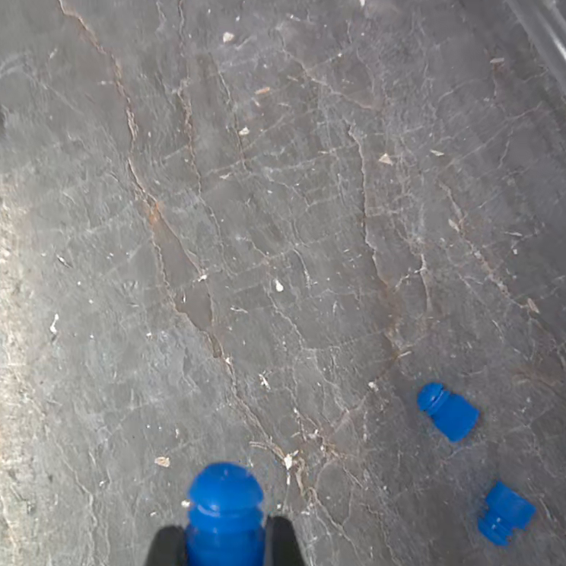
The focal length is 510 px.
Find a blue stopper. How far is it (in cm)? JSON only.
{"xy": [224, 547], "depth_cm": 8.7}
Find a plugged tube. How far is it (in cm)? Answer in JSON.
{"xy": [565, 49], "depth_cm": 24.7}
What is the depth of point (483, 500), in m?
0.22
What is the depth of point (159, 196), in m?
0.24
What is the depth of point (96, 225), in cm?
24.0
